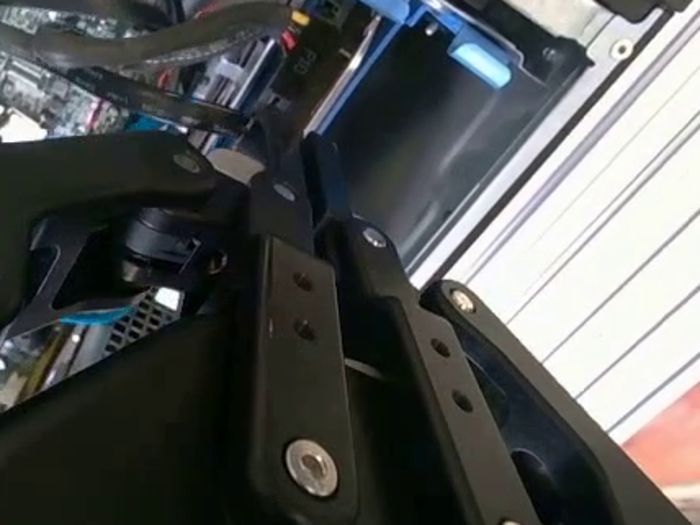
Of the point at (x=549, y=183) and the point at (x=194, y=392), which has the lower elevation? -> It's the point at (x=549, y=183).
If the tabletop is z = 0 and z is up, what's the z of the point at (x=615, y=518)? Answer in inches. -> Its height is 10.0 in.
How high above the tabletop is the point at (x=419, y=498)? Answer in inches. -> Its height is 10.1 in.
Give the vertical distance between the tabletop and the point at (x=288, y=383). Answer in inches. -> It's 9.9 in up.
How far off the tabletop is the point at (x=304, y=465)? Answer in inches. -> Its height is 10.3 in.
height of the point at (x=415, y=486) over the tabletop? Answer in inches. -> It's 10.1 in up.
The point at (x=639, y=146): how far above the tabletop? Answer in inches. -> Its height is 0.0 in.
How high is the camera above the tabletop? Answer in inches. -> The camera is at 12.1 in.
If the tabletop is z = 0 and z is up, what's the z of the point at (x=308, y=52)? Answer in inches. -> It's 5.5 in up.
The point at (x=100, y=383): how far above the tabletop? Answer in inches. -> It's 10.0 in up.
